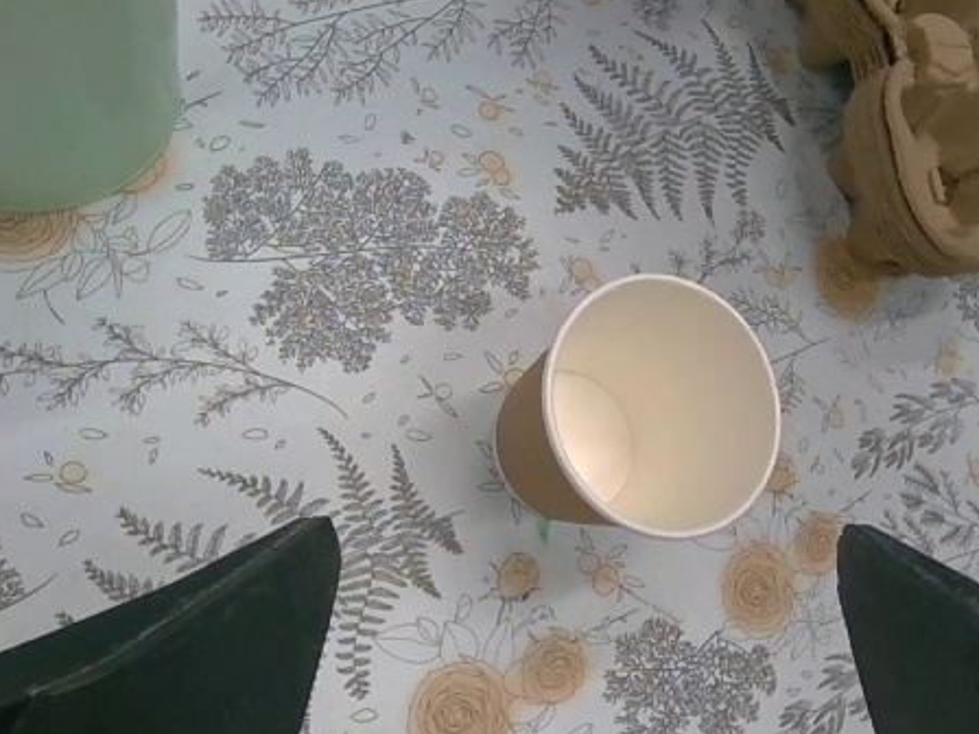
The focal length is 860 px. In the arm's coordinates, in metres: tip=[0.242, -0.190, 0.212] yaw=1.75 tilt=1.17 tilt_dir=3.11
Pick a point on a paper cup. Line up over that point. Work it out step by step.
Paper cup: pixel (641, 429)
Where the gripper would land: (354, 598)
Offset right in the picture ≈ 0.112 m
Offset up in the picture ≈ 0.075 m
Picture right, in the arm's axes = (cos(yaw), sin(yaw)) = (cos(1.75), sin(1.75)) = (-0.178, 0.984)
Picture up, in the arm's axes = (-sin(yaw), cos(yaw)) = (-0.984, -0.178)
Move = offset right × picture right + offset up × picture up = 0.112 × (-0.178, 0.984) + 0.075 × (-0.984, -0.178) = (-0.094, 0.097) m
New position = tip + move = (0.242, -0.190) + (-0.094, 0.097) = (0.148, -0.093) m
Length of the move = √((-0.094)² + 0.097²) = 0.135 m
Lined up already (within 0.02 m)? 0.135 ≥ 0.02, so no
